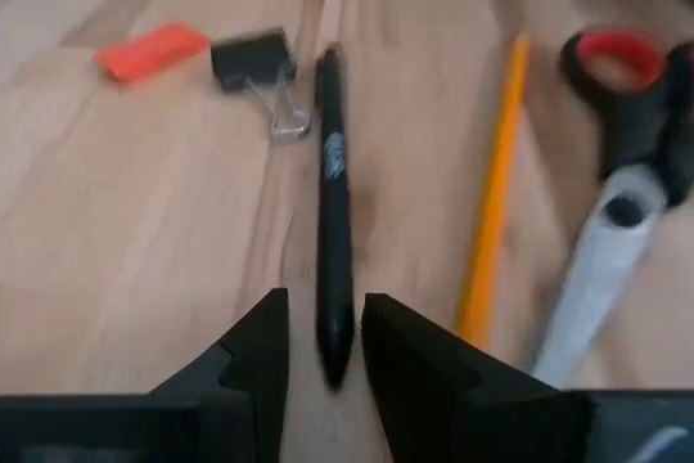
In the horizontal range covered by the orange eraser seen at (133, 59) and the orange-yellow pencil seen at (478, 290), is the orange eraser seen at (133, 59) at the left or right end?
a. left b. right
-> a. left
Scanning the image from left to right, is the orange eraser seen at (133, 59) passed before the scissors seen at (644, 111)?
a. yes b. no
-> a. yes
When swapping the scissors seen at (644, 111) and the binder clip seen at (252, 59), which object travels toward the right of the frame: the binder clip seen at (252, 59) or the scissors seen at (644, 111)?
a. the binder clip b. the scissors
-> a. the binder clip
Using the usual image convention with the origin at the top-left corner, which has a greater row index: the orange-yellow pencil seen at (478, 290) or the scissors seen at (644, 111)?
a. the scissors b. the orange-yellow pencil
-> b. the orange-yellow pencil
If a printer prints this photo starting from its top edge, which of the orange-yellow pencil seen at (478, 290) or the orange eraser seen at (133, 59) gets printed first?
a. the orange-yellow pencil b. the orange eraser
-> b. the orange eraser
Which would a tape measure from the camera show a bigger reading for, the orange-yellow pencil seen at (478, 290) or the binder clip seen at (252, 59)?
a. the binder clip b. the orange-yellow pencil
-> a. the binder clip
